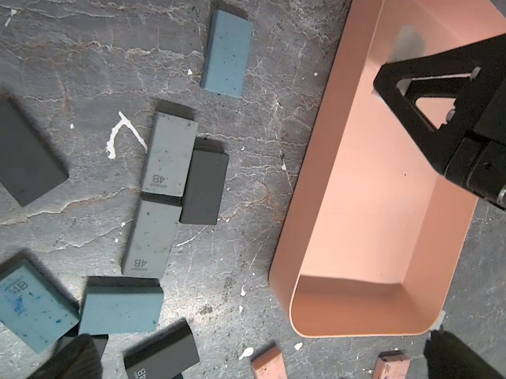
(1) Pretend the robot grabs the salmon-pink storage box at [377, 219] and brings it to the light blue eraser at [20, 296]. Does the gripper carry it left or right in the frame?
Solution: left
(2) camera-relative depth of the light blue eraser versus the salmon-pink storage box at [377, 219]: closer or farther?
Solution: closer
